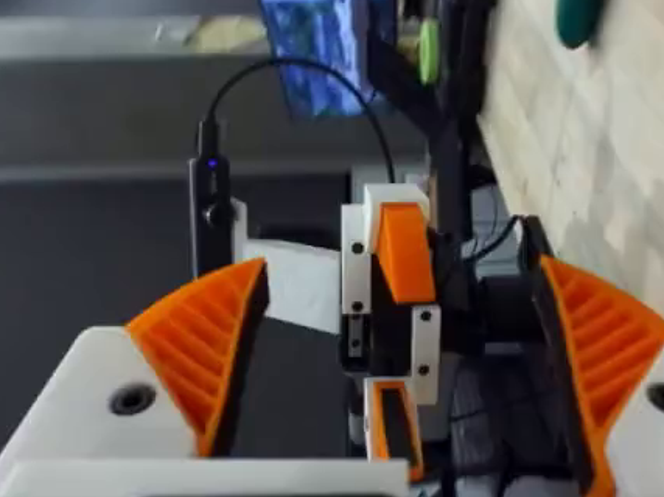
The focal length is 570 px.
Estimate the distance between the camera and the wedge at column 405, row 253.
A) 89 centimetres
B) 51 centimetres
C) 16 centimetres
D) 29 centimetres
D)
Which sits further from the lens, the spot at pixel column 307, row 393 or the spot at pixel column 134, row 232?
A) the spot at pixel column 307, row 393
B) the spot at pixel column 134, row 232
B)
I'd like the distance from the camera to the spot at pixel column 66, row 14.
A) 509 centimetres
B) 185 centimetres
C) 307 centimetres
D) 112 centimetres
C)
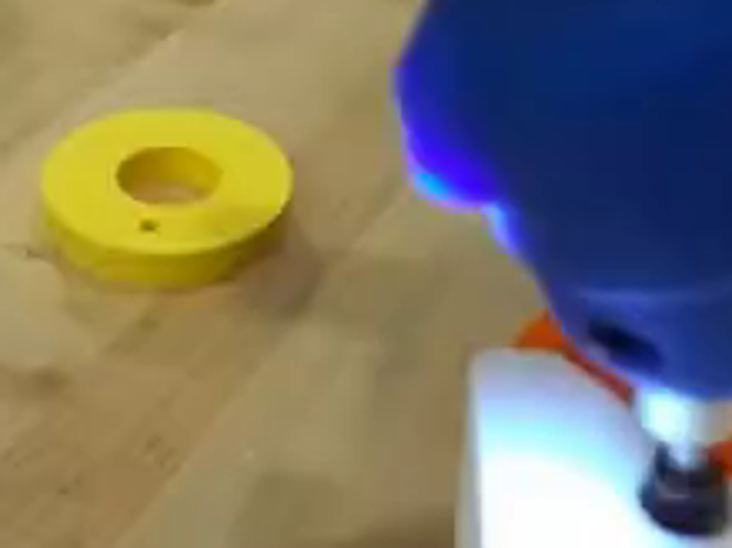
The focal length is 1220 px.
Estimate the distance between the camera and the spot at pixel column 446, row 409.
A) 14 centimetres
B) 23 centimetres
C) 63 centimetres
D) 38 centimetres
D)
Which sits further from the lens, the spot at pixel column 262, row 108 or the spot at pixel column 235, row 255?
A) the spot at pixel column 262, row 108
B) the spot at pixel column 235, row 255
A)
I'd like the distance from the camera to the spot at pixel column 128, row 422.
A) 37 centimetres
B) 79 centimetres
A)
